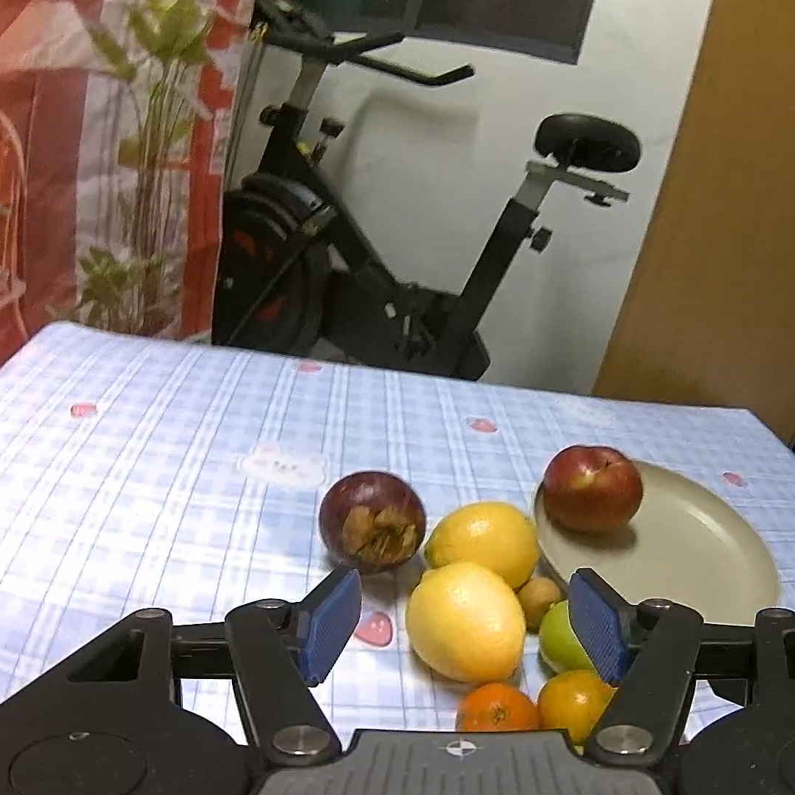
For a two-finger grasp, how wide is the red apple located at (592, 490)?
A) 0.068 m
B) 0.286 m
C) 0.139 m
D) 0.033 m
A) 0.068 m
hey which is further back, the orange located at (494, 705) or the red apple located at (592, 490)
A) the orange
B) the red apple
B) the red apple
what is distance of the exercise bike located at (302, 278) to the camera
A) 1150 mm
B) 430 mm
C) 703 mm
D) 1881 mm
A) 1150 mm
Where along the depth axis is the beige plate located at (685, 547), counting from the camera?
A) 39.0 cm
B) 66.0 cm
A) 39.0 cm
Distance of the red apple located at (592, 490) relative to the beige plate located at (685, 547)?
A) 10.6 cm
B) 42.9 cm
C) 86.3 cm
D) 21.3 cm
A) 10.6 cm
